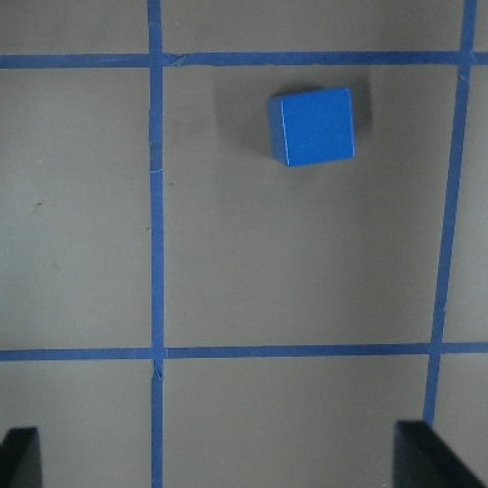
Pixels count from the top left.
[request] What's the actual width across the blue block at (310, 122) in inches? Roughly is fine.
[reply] 2
